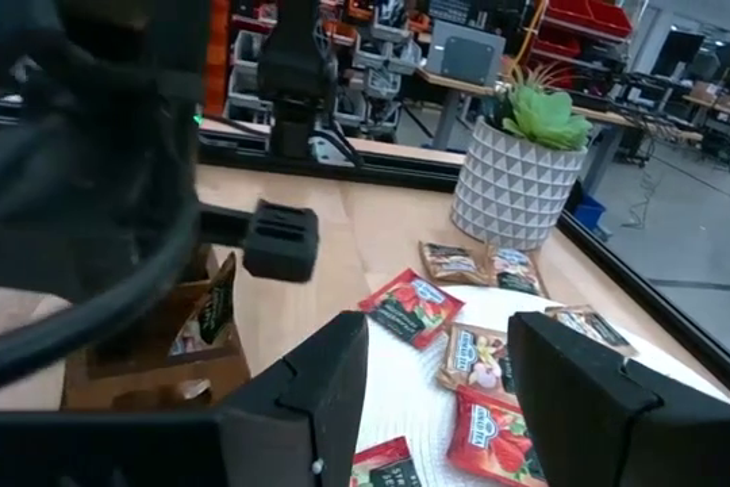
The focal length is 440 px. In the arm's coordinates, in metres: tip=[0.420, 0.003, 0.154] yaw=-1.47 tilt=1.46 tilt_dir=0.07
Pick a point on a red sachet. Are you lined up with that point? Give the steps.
Red sachet: at (410, 306)
Going straight down, the gripper lands: below the picture
Offset right in the picture ≈ 0.031 m
Offset up in the picture ≈ 0.210 m
Picture right, in the arm's axes = (cos(yaw), sin(yaw)) = (cos(-1.47), sin(-1.47)) = (0.101, -0.995)
Picture up, in the arm's axes = (-sin(yaw), cos(yaw)) = (0.995, 0.101)
Move = offset right × picture right + offset up × picture up = 0.031 × (0.101, -0.995) + 0.210 × (0.995, 0.101) = (0.212, -0.010) m
Target = tip + move = (0.420, 0.003) + (0.212, -0.010) = (0.632, -0.007) m
Distance to move = √(0.212² + (-0.010)²) = 0.212 m
Lined up (within 0.02 m)? 0.212 ≥ 0.02, so no
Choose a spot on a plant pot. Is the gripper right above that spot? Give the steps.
Plant pot: at (518, 176)
Going straight down, the gripper lands: below the picture
Offset right in the picture ≈ 0.136 m
Offset up in the picture ≈ 0.359 m
Picture right, in the arm's axes = (cos(yaw), sin(yaw)) = (cos(-1.47), sin(-1.47)) = (0.101, -0.995)
Picture up, in the arm's axes = (-sin(yaw), cos(yaw)) = (0.995, 0.101)
Move = offset right × picture right + offset up × picture up = 0.136 × (0.101, -0.995) + 0.359 × (0.995, 0.101) = (0.371, -0.099) m
Target = tip + move = (0.420, 0.003) + (0.371, -0.099) = (0.791, -0.096) m
Distance to move = √(0.371² + (-0.099)²) = 0.384 m
Lined up (within 0.02 m)? 0.384 ≥ 0.02, so no
